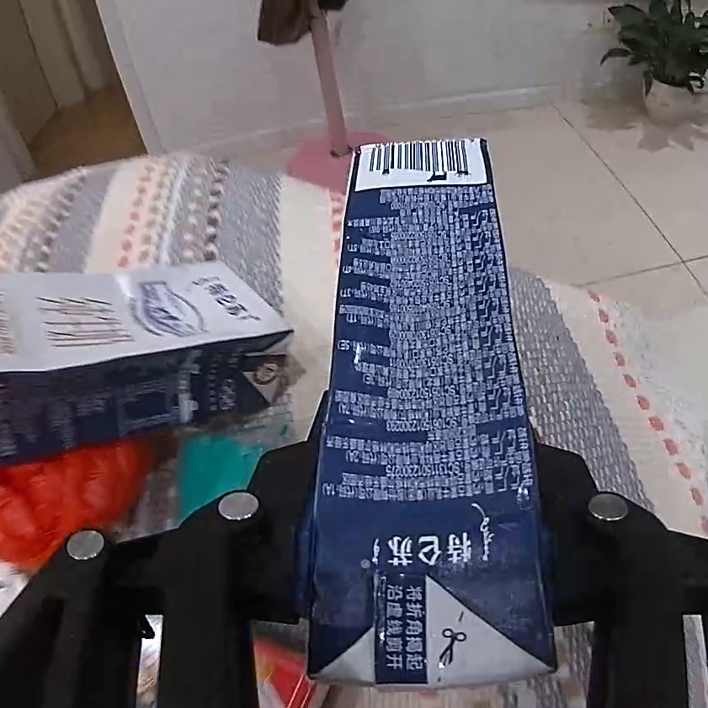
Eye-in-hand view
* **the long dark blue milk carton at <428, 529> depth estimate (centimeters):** 7.2
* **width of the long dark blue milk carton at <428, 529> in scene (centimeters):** 3.4
